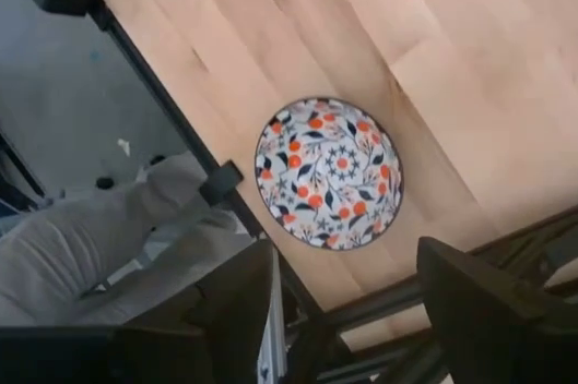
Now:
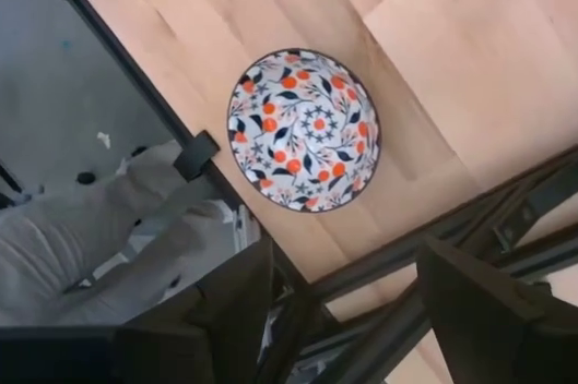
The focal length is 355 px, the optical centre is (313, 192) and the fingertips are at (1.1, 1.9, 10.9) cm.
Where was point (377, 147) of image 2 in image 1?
[399, 193]
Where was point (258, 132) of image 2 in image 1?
[283, 168]
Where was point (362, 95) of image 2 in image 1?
[386, 143]
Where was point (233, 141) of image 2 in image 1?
[259, 177]
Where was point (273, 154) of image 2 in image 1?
[296, 189]
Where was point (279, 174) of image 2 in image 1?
[301, 209]
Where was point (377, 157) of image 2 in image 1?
[399, 203]
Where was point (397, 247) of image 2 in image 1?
[412, 284]
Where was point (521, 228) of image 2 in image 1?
[538, 279]
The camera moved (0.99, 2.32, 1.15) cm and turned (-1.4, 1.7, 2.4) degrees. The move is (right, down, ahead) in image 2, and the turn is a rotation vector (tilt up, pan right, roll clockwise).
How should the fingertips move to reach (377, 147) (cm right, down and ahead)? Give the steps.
Same point in image 1: (399, 193)
Lens distortion: small
Corrected for the turn = (399, 193) rotated by (1.4, -1.7, -2.4) degrees = (388, 181)
Disparity in y = 181 - 147 = 34 px
Pixels from centre = 181 - 192 = -11 px
Depth = (focal length * move down - pixels from centre * move ahead) / disparity = (355 * 2.32 - (-11) * 1.15) / 34 = (823.6 - (-12.65)) / 34 = 836.25 / 34 = 24.6 cm
Right of the camera = (x - centre x) * depth / focal length = (377 - 313) * 24.6 / 355 = 4.4 cm
Down from the camera = (y - centre y) * depth / focal length = (147 - 192) * 24.6 / 355 = -3.1 cm
From the fingertips = (right, down, depth) - fingertips = (4.4, -3.1, 24.6) - (1.1, 1.9, 10.9) = (3.3, -5.0, 13.7) cm
Is that point where the fingertips would close? no
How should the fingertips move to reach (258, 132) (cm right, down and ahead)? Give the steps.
Same point in image 1: (283, 168)
Lens distortion: small
Corrected for the turn = (283, 168) rotated by (1.4, -1.7, -2.4) degrees = (271, 161)
Disparity in y = 161 - 132 = 29 px
Pixels from centre = 161 - 192 = -31 px
Depth = (focal length * move down - pixels from centre * move ahead) / disparity = (355 * 2.32 - (-31) * 1.15) / 29 = (823.6 - (-35.65)) / 29 = 859.25 / 29 = 29.6 cm
Right of the camera = (x - centre x) * depth / focal length = (258 - 313) * 29.6 / 355 = -4.6 cm
Down from the camera = (y - centre y) * depth / focal length = (132 - 192) * 29.6 / 355 = -5.0 cm
From the fingertips = (right, down, depth) - fingertips = (-4.6, -5.0, 29.6) - (1.1, 1.9, 10.9) = (-5.7, -6.9, 18.7) cm
Is that point where the fingertips would close? no
